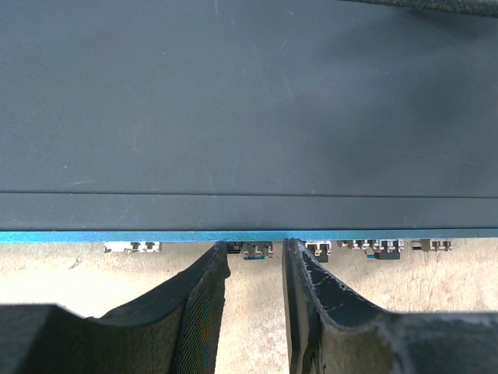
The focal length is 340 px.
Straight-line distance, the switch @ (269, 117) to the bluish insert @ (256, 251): 2.5 inches.
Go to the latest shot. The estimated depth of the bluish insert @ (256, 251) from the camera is 6.3 inches.
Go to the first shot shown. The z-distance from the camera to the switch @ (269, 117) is 6.3 inches.
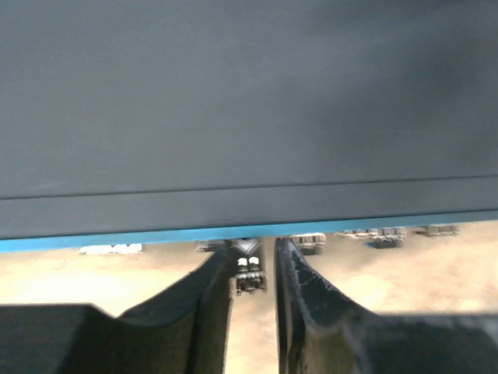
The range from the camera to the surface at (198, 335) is 2.7 inches.
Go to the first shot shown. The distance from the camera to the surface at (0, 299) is 7.0 inches.
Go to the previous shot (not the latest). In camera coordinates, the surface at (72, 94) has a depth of 6.1 inches.
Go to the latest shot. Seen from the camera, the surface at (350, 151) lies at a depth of 5.7 inches.
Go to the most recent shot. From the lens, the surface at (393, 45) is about 5.9 inches away.
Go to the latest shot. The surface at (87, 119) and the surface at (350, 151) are 4.4 inches apart.
